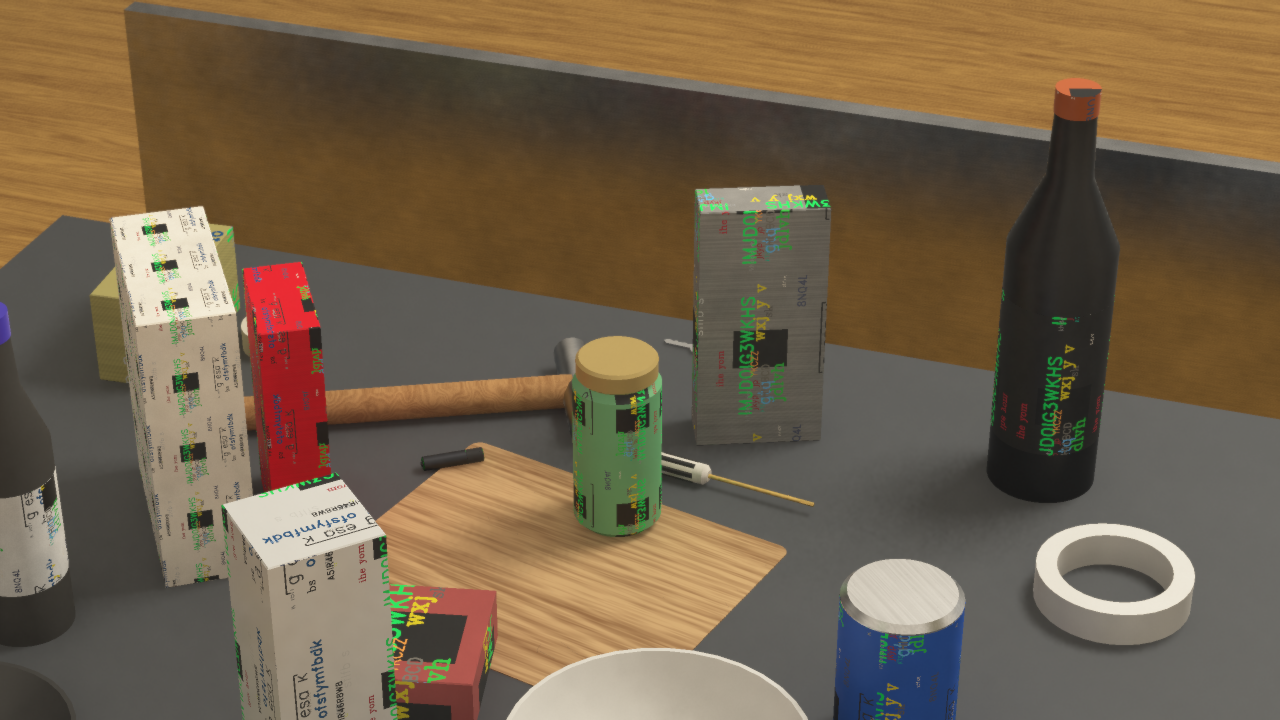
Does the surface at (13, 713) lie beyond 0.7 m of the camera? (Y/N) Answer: Y
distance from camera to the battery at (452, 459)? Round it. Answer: Depth: 1.8 m.
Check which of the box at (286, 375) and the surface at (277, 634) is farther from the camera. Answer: That's the box at (286, 375).
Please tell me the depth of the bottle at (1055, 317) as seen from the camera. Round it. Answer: Approximately 1.7 m.
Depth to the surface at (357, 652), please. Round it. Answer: Somewhere near 1.4 m.
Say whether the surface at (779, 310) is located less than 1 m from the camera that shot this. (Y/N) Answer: N
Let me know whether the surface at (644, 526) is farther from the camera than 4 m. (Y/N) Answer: N
